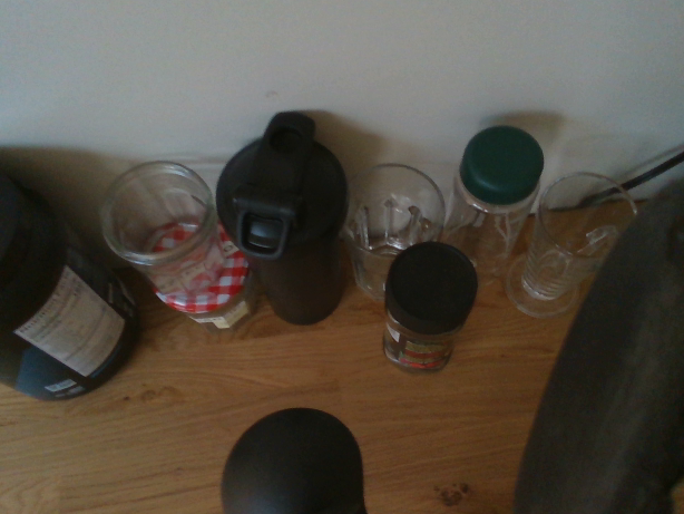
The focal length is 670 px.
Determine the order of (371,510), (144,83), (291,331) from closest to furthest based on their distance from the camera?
(144,83) → (371,510) → (291,331)

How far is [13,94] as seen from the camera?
436mm

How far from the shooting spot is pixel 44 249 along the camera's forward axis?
0.459 m

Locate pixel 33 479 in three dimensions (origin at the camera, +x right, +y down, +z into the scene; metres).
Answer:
(-0.266, 0.193, 0.588)

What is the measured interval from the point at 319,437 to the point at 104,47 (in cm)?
26.6

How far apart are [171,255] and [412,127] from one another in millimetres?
208

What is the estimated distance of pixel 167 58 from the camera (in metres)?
0.424

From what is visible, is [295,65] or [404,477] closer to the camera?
[295,65]

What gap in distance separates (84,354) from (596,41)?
1.472 feet

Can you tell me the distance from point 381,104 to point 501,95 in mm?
90

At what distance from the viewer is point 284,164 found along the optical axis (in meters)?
0.447

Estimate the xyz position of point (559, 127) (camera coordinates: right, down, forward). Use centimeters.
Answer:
(17.6, -10.5, 55.0)

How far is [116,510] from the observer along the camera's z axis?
57.7cm

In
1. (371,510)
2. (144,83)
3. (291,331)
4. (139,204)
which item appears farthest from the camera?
(291,331)

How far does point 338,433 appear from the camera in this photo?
40.1 centimetres

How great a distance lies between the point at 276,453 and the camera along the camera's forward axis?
0.391 m

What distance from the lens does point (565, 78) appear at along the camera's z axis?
49.4 cm

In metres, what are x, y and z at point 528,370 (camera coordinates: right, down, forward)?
(0.170, 0.104, 0.622)

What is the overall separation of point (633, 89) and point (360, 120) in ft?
0.683

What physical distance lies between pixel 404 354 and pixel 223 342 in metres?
0.182

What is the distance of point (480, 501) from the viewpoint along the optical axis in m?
0.575

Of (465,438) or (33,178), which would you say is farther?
(465,438)

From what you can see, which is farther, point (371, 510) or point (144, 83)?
point (371, 510)
